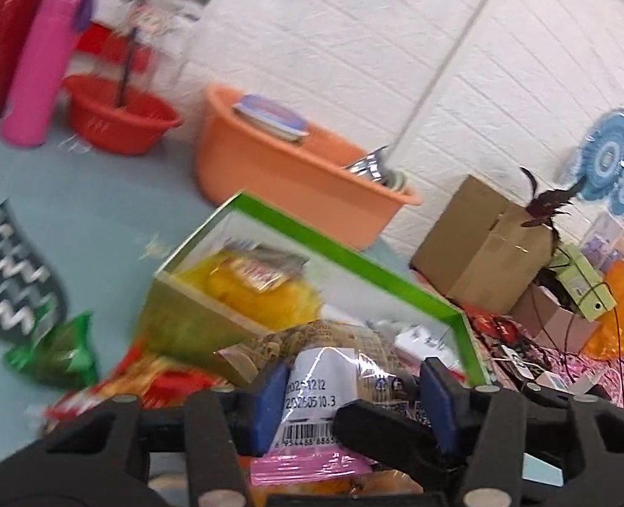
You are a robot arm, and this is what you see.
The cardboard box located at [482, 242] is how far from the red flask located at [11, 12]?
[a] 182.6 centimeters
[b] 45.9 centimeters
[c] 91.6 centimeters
[c] 91.6 centimeters
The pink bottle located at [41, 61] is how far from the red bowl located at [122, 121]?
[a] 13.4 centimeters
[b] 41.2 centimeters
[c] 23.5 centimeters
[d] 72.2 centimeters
[a] 13.4 centimeters
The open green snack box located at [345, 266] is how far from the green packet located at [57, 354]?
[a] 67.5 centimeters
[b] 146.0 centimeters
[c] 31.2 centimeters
[c] 31.2 centimeters
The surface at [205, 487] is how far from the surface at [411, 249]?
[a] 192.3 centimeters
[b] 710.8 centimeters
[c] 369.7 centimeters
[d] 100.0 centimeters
[d] 100.0 centimeters
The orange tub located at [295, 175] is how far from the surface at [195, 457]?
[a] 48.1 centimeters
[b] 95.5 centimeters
[a] 48.1 centimeters
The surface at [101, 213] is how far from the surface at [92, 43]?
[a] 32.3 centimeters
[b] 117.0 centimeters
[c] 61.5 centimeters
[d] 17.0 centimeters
[a] 32.3 centimeters
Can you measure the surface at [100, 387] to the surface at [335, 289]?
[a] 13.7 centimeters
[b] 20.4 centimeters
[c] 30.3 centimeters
[c] 30.3 centimeters
